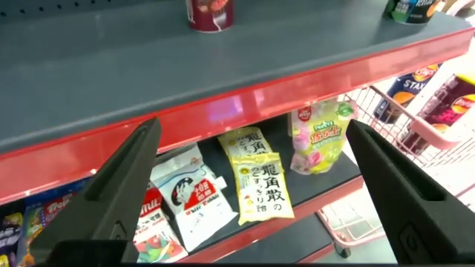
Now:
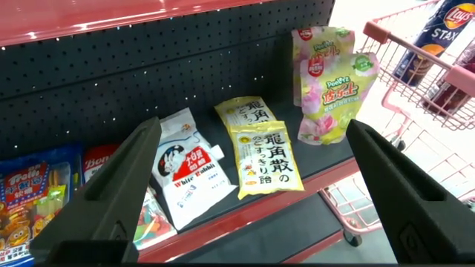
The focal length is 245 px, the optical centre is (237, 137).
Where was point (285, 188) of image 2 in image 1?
[278, 216]
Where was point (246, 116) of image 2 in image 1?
[245, 147]
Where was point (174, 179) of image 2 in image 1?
[185, 208]
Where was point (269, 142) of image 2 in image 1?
[265, 173]
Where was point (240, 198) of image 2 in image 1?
[240, 224]
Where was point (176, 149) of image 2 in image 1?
[186, 181]
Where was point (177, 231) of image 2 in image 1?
[188, 252]
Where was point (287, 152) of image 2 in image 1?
[281, 182]
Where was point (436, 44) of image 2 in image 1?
[407, 92]
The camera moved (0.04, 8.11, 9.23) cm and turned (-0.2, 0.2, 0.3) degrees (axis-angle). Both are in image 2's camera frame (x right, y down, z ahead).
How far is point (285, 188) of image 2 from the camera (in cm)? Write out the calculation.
Match in image 1: (278, 216)
Lens distortion: small
Corrected for the turn = (278, 216) rotated by (0.2, -0.2, -0.3) degrees = (277, 215)
Parallax in y = 215 - 188 = 27 px
Pixels from centre = 215 - 137 = 78 px
Depth = (focal length × move down - pixels from centre × move ahead) / parallax = (245 × 8.11 - 78 × 9.23) / 27 = (1986.95 - 719.94) / 27 = 1267.01 / 27 = 46.9 cm
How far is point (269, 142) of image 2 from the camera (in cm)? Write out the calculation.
Match in image 1: (265, 173)
Lens distortion: small
Corrected for the turn = (265, 173) rotated by (0.2, -0.2, -0.3) degrees = (264, 172)
Parallax in y = 172 - 142 = 30 px
Pixels from centre = 172 - 137 = 35 px
Depth = (focal length × move down - pixels from centre × move ahead) / parallax = (245 × 8.11 - 35 × 9.23) / 30 = (1986.95 - 323.05) / 30 = 1663.9 / 30 = 55.5 cm
